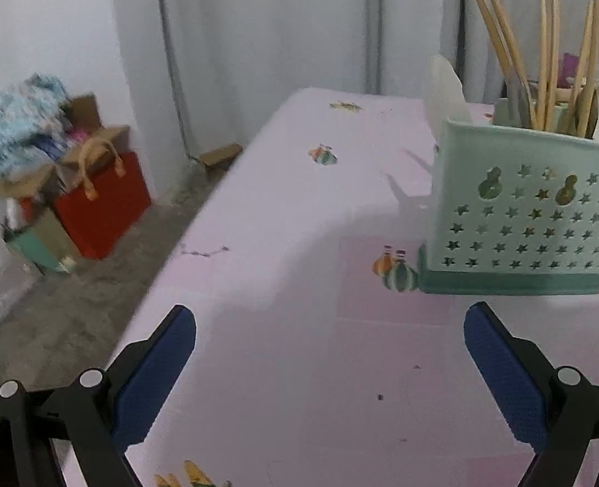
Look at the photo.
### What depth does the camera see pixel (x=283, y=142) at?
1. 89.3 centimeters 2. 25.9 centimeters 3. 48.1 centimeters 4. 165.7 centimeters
3

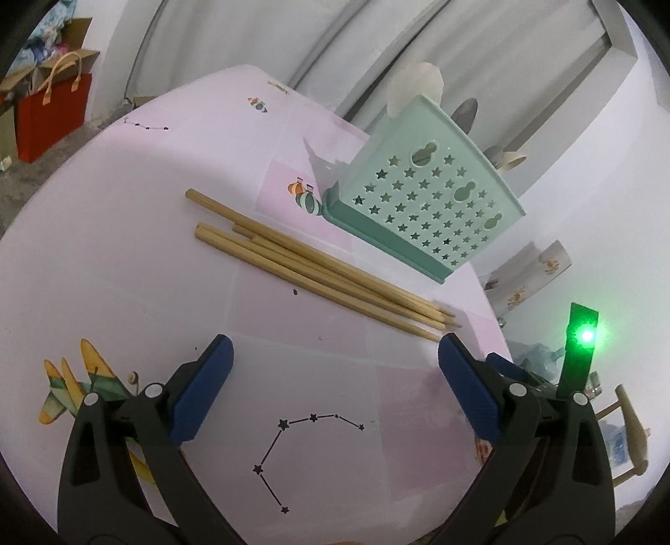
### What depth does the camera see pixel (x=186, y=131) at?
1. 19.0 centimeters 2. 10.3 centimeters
1

